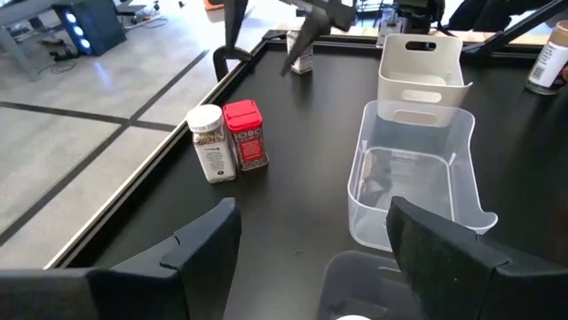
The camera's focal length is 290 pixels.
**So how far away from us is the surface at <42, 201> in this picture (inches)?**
66.5 in

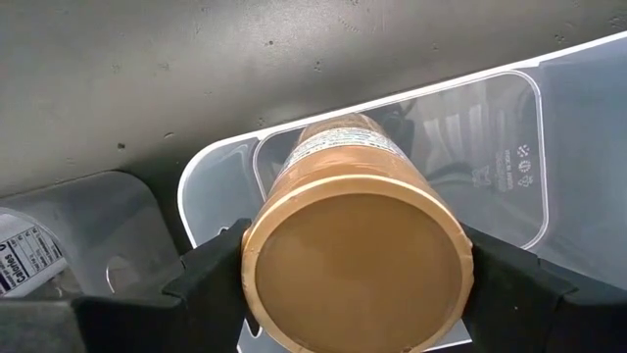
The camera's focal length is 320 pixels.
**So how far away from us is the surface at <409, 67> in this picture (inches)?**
7.1 in

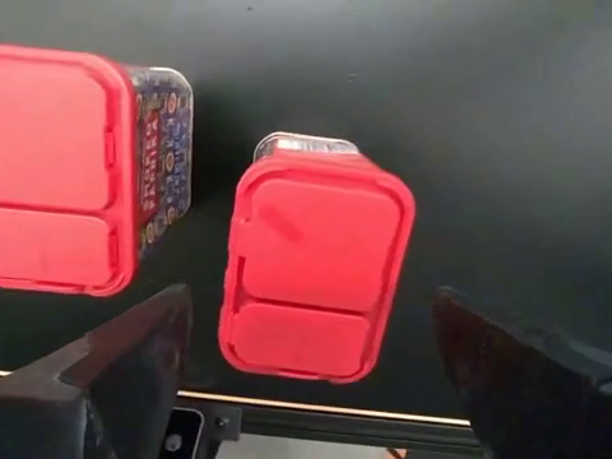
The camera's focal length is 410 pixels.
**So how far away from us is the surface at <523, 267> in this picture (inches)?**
8.5 in

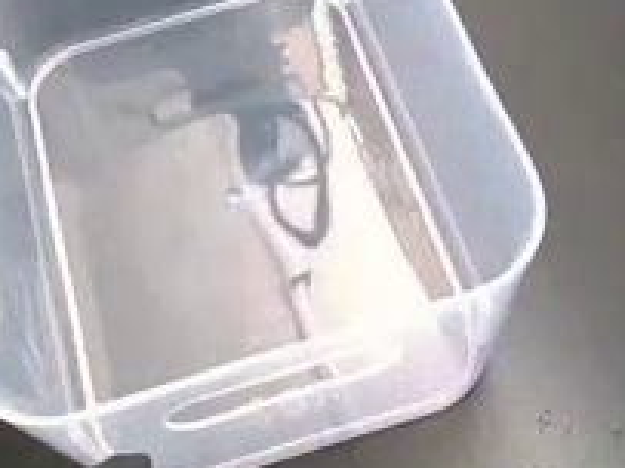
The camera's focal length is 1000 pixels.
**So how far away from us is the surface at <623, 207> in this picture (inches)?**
12.8 in

